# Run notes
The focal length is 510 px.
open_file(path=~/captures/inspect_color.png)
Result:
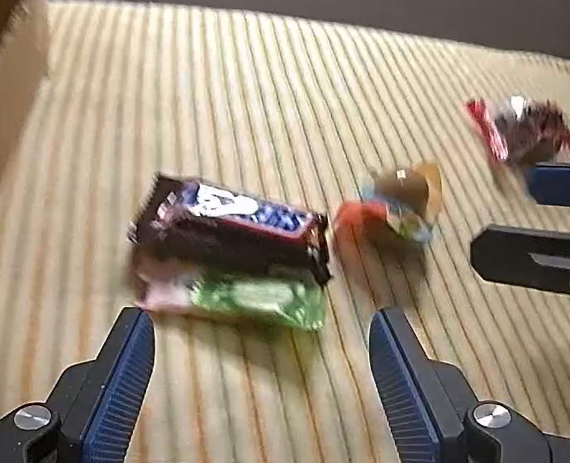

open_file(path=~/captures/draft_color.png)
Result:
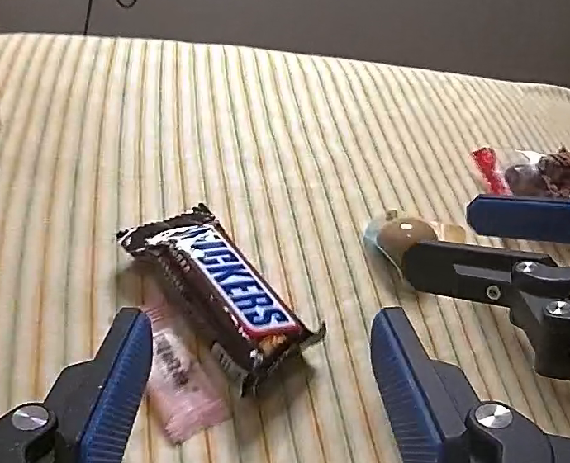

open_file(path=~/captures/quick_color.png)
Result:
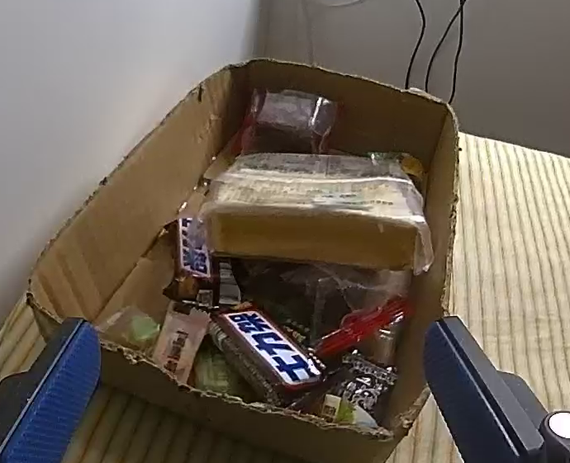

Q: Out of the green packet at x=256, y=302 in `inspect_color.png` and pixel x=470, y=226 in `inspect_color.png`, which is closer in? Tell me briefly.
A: Should be the green packet at x=256, y=302 in `inspect_color.png`.
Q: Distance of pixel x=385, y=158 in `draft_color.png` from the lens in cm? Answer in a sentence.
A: The camera is 26.9 cm from pixel x=385, y=158 in `draft_color.png`.
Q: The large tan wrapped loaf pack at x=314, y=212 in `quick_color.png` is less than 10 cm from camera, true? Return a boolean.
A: False
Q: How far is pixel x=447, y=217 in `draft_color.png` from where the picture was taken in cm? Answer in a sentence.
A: I'd estimate 25.2 cm.
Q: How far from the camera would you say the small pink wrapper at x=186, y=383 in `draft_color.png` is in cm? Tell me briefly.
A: 16.4 cm, roughly.
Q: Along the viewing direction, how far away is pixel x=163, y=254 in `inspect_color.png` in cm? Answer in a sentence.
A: The depth is 19.3 cm.
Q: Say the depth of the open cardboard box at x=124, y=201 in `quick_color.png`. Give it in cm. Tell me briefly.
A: About 26.8 cm.
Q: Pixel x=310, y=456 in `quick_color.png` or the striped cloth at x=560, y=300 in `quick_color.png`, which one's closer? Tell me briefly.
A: pixel x=310, y=456 in `quick_color.png`
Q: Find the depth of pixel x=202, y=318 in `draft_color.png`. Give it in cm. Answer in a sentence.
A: It's roughly 17.2 cm from the lens.
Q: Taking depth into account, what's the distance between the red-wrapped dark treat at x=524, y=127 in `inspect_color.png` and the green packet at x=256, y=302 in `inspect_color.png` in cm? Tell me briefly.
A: ~20.1 cm
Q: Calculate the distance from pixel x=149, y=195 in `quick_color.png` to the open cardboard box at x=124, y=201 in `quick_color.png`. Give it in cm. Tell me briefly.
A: Roughly 2.7 cm.
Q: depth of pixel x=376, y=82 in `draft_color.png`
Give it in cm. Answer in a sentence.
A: That's 31.6 cm.
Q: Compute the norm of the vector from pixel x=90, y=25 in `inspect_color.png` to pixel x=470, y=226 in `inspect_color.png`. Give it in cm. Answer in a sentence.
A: The distance is about 25.2 cm.
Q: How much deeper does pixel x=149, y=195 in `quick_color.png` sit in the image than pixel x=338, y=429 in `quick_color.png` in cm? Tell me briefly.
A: Estimated 12.6 cm.
